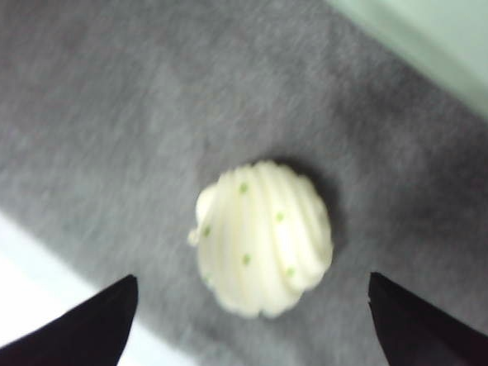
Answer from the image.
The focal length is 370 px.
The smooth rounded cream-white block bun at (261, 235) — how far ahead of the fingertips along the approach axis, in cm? 1.7
